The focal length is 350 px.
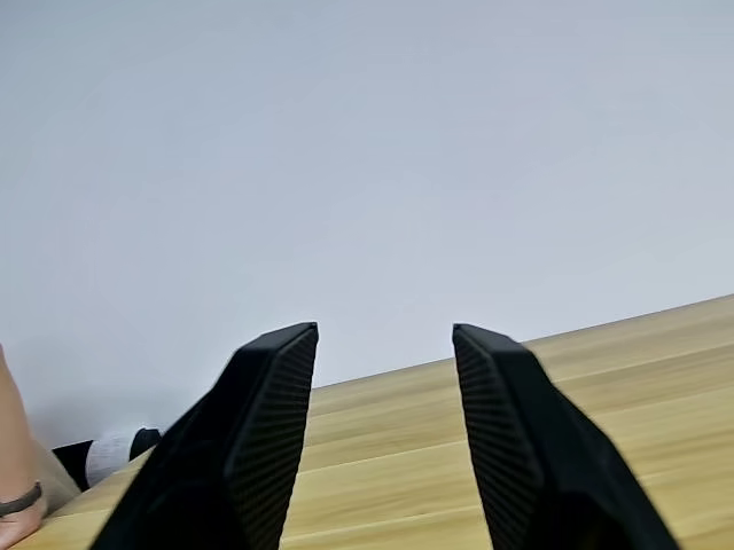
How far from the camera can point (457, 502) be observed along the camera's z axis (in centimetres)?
33.5

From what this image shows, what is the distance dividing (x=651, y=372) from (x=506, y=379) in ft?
1.857

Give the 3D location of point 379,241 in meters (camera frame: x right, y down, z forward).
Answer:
(0.014, -0.112, 0.689)

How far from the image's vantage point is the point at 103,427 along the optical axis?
0.800 m

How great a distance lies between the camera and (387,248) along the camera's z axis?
69.0 cm

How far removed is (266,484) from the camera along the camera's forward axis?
0.216ft

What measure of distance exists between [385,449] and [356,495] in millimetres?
91

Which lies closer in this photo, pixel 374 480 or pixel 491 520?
pixel 491 520

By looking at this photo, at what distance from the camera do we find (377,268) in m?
0.699

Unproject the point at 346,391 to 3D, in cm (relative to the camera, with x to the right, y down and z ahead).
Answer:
(-5.2, 19.6, 72.4)

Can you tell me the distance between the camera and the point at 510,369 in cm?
6.7

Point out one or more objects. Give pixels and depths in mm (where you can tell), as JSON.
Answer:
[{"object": "light wooden table", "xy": [379, 457], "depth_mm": 449}, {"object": "plain pale wall", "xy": [368, 148]}]

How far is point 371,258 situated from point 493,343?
625mm

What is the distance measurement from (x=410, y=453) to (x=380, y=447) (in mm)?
48

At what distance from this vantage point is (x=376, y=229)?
2.250 feet

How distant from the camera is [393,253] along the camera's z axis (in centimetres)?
69.1
